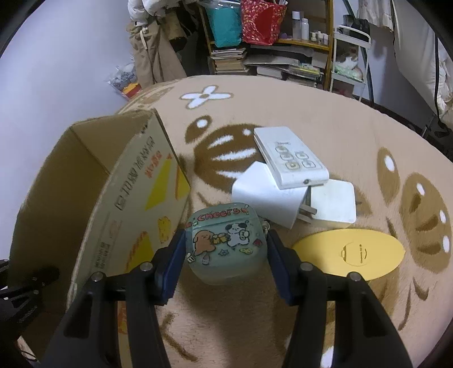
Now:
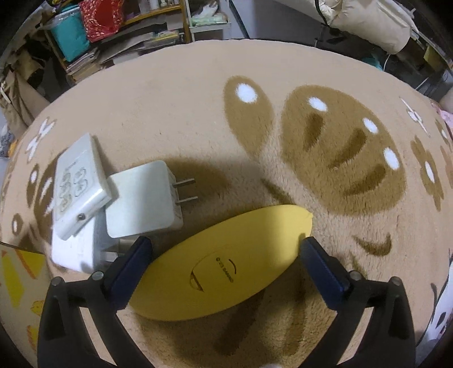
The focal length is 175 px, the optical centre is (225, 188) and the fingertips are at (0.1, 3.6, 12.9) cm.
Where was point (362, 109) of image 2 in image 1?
[441, 204]
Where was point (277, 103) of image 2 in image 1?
[402, 178]
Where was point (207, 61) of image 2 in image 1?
[367, 125]
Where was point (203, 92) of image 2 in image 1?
[366, 149]
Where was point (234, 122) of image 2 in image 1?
[380, 177]
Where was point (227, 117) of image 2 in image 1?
[377, 172]
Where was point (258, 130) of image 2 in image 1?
[391, 188]
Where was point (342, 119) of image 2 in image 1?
[429, 205]
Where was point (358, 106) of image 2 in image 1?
[440, 200]
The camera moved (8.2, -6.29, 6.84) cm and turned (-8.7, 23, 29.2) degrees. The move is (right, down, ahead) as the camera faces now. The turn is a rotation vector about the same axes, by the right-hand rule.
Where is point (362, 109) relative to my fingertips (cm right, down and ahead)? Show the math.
In image 1: (441, 204)
Lens distortion: too large to triangulate
Estimated depth ≈ 14.9 cm
Right of the camera ≈ 16.7 cm
Down from the camera ≈ -9.6 cm
From the fingertips = (right, down, depth) − fingertips = (16.7, -9.6, 14.9) − (0.1, 3.6, 12.9) = (16.6, -13.2, 2.0) cm
Between the fingers? no
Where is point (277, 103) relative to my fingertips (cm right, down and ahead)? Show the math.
In image 1: (402, 178)
Lens distortion: too large to triangulate
Estimated depth ≈ 14.7 cm
Right of the camera ≈ 4.9 cm
Down from the camera ≈ -8.0 cm
From the fingertips = (right, down, depth) − fingertips = (4.9, -8.0, 14.7) − (0.1, 3.6, 12.9) = (4.8, -11.6, 1.8) cm
Between the fingers? no
